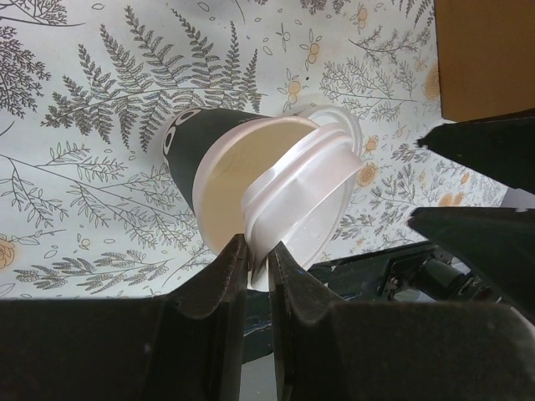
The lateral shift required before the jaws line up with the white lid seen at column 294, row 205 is 0.014 m right.
